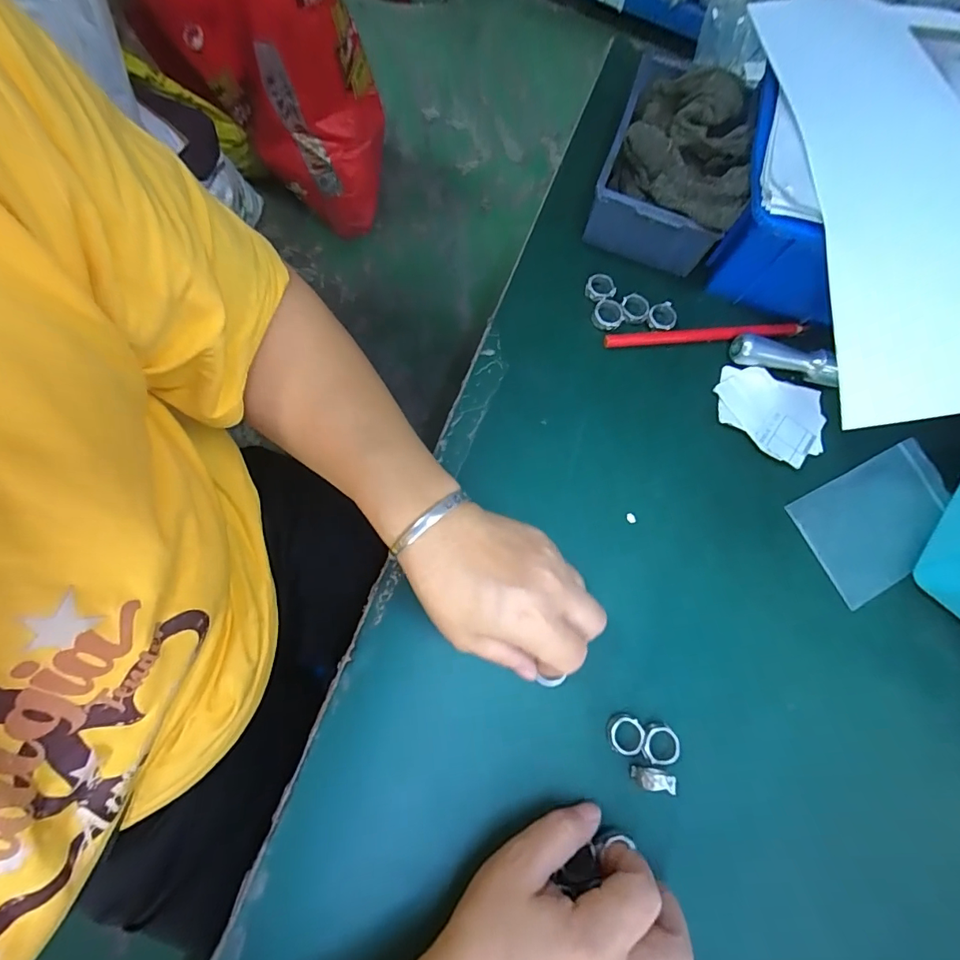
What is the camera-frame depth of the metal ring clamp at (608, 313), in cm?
34.8
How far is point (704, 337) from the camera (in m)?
0.347
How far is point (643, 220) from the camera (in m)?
0.317
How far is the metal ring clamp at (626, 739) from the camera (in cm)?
27.6
